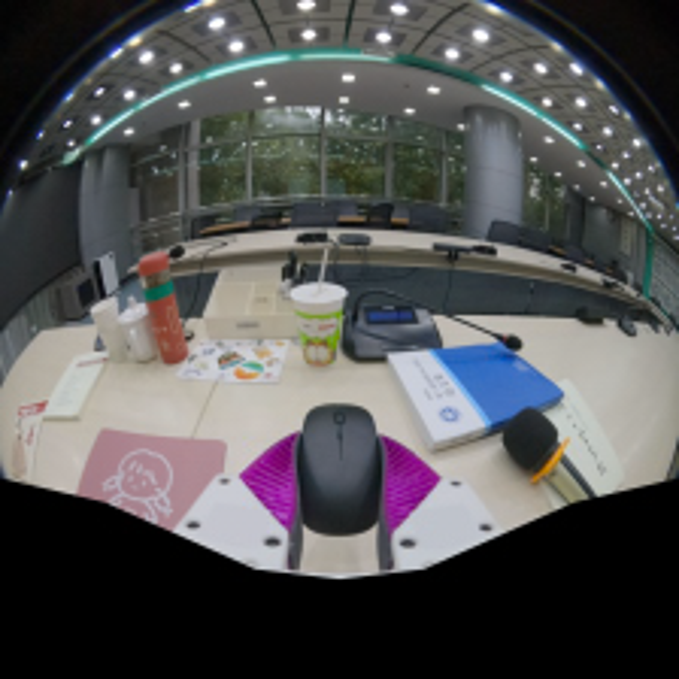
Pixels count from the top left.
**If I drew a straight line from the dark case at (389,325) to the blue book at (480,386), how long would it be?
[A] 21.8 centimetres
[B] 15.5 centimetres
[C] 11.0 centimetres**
A

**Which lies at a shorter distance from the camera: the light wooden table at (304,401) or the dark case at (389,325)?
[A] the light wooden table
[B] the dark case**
A

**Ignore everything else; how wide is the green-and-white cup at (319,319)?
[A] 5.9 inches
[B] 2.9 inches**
B

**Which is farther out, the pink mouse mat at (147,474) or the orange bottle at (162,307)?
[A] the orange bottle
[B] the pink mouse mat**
A

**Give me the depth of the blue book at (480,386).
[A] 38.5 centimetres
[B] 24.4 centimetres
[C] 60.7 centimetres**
A

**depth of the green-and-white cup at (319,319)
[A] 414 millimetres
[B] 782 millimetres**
A

